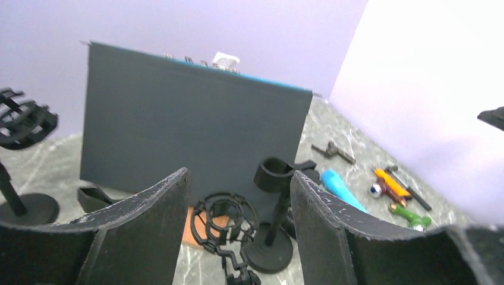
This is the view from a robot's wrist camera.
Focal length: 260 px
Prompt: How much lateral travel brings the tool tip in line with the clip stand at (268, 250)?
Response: Right: 1.6 in

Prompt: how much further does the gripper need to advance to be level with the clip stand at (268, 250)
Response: 3.1 in

